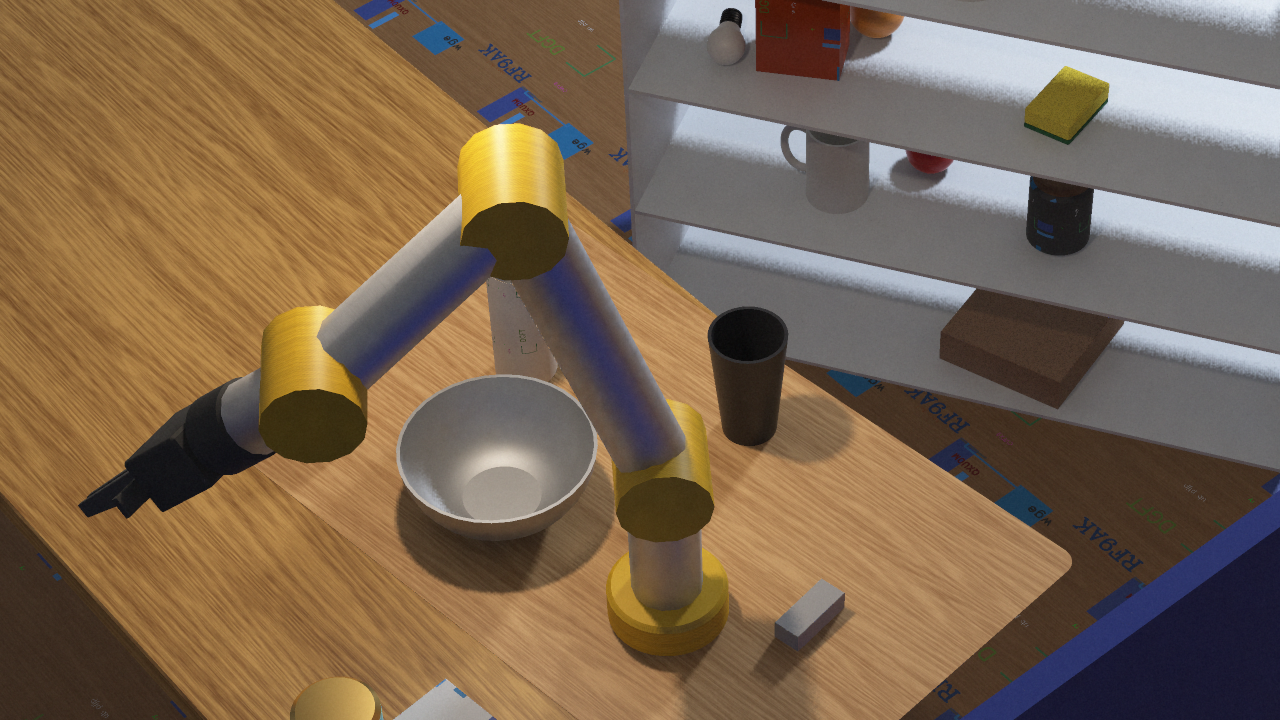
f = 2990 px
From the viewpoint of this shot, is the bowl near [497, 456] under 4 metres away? Yes.
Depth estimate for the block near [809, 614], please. About 2.33 metres.
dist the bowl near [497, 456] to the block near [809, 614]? About 0.31 metres.
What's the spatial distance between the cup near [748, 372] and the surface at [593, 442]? About 0.14 metres.
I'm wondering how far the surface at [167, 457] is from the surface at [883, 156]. About 1.70 metres.
